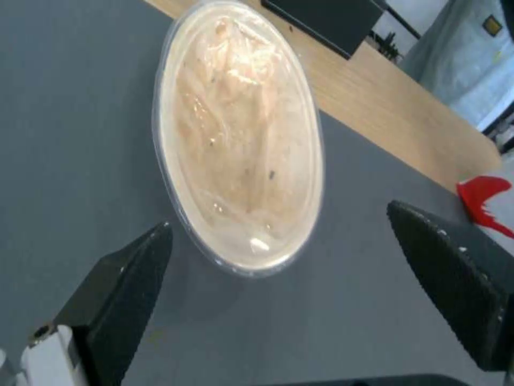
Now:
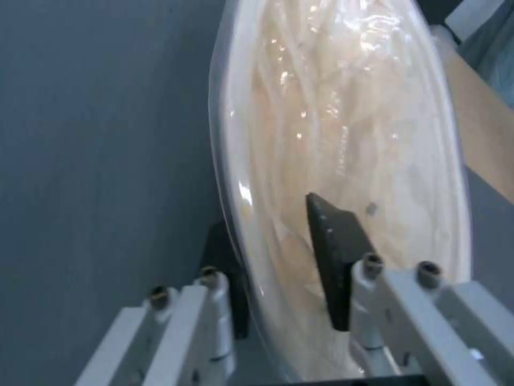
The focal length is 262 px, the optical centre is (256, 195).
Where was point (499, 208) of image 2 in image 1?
[408, 174]
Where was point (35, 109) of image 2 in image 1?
[47, 130]
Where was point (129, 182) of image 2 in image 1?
[105, 167]
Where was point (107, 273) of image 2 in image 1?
[95, 217]
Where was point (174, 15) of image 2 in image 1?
[132, 60]
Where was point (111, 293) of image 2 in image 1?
[97, 227]
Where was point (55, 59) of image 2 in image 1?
[56, 99]
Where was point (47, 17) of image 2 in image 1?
[49, 74]
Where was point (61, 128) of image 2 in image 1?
[63, 139]
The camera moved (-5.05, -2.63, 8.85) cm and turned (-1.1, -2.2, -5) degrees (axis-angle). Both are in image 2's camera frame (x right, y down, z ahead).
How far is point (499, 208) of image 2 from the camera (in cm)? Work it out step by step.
Match in image 1: (408, 174)
Lens distortion: small
With the camera's turn undone = (408, 174) rotated by (1.1, 2.2, 5) degrees = (423, 182)
Shift in x = 423 − 499 = -76 px
Pixels from centre = 423 − 256 = 167 px
Depth = (focal length × move right − pixels from centre × move ahead) / shift = (262 × (-5.05) − 167 × 8.85) / (-76) = (-1323.1 − 1477.95) / (-76) = -2801.05 / (-76) = 36.9 cm
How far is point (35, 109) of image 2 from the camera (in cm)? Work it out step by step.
Match in image 1: (47, 130)
Lens distortion: small, but non-square pixels can throw off triangulation
Depth ≈ 11.4 cm
